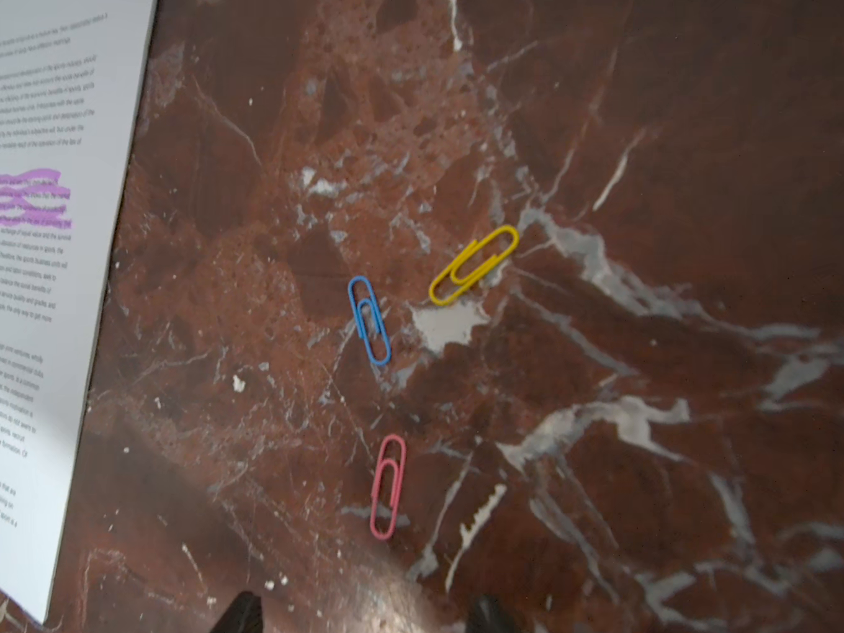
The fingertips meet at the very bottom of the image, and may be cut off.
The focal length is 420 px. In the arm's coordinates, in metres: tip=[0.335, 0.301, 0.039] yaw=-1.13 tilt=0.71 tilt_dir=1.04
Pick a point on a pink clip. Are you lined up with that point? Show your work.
Pink clip: at (388, 488)
Where the gripper would land, going straight down: (409, 570)
Error right in the picture ≈ -0.007 m
Error up in the picture ≈ 0.021 m
Picture right, in the arm's axes = (cos(yaw), sin(yaw)) = (cos(-1.13), sin(-1.13)) = (0.427, -0.904)
Picture up, in the arm's axes = (-sin(yaw), cos(yaw)) = (0.904, 0.427)
Move = error right × picture right + error up × picture up = -0.007 × (0.427, -0.904) + 0.021 × (0.904, 0.427) = (0.016, 0.015) m
New position = tip + move = (0.335, 0.301) + (0.016, 0.015) = (0.351, 0.316) m
Distance to move = √(0.016² + 0.015²) = 0.022 m
Lined up (within 0.02 m)? 0.022 ≥ 0.02, so no
